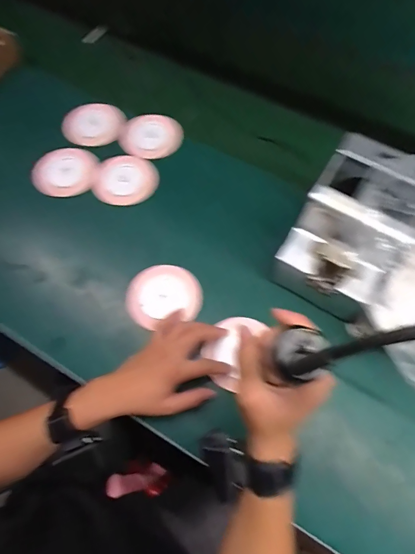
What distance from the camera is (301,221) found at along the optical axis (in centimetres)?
44.3

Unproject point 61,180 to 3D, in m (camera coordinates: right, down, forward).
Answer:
(-0.254, -0.169, 0.588)

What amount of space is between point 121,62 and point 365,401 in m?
0.936

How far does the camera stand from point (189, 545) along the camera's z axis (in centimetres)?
50.1

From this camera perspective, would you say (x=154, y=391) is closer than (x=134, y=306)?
Yes

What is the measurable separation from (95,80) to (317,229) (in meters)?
0.815

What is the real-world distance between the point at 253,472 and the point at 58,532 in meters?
0.292

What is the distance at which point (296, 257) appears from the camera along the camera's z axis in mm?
439

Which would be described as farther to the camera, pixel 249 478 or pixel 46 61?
pixel 46 61

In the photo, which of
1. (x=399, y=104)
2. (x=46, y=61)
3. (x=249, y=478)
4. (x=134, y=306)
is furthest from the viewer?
(x=399, y=104)

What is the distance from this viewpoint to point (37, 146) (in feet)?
2.136

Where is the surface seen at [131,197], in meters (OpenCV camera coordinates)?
(-0.129, -0.134, 0.568)

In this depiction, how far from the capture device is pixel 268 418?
0.976 ft

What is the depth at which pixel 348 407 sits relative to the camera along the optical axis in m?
0.446

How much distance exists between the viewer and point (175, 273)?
1.701 ft

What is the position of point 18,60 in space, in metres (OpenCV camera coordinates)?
(-0.391, -0.447, 0.697)

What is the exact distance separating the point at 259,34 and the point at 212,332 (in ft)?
2.383

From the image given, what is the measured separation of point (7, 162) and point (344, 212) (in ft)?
2.076

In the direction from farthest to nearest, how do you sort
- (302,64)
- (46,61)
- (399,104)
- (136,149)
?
(302,64) → (399,104) → (46,61) → (136,149)

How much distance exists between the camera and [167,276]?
0.515 metres

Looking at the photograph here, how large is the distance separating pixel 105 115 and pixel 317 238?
47.9 centimetres

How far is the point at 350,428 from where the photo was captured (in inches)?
17.42
